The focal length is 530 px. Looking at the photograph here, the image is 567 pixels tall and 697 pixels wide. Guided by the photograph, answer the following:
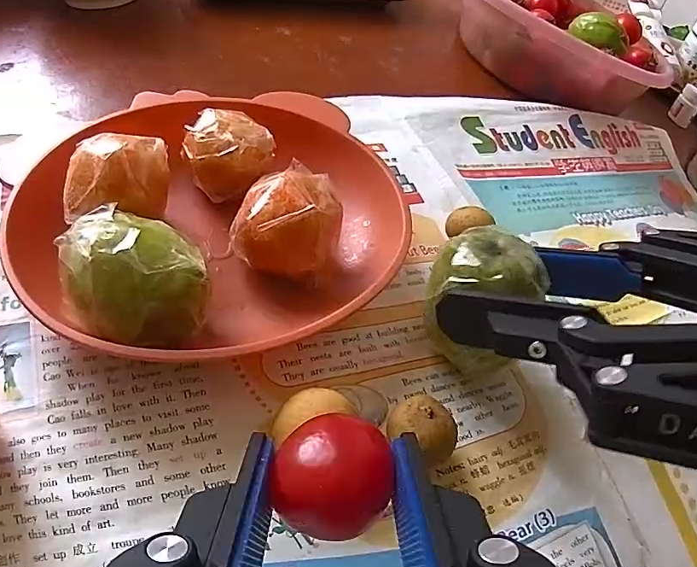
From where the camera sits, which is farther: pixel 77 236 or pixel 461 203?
pixel 461 203

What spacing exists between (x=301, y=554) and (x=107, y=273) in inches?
4.00

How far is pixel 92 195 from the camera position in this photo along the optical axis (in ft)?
0.54

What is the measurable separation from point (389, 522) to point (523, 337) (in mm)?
72

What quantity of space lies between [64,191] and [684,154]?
518 millimetres

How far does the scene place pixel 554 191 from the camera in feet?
1.00

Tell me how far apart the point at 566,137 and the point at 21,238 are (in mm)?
336

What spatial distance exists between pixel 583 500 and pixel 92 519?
174 millimetres

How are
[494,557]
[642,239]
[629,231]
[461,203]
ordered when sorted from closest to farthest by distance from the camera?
[494,557] → [642,239] → [461,203] → [629,231]

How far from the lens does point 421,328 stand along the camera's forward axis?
0.686 ft

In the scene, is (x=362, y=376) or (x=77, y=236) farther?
(x=362, y=376)

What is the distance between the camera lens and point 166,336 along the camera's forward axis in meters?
0.15

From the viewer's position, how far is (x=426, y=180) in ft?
0.88

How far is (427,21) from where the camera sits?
44.3 centimetres

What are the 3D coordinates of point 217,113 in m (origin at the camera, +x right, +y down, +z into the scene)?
(-0.054, -0.071, 0.206)

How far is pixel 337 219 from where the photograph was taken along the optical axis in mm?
190

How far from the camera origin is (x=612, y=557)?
163 mm

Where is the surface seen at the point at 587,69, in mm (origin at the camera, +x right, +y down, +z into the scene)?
(173, -158, 333)

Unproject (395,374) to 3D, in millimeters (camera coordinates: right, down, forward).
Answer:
(17, 33, 192)

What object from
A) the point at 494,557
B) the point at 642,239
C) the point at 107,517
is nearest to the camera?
the point at 494,557

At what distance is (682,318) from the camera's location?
0.26m

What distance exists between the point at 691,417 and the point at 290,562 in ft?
0.38

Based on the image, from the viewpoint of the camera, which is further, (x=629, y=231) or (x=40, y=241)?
(x=629, y=231)
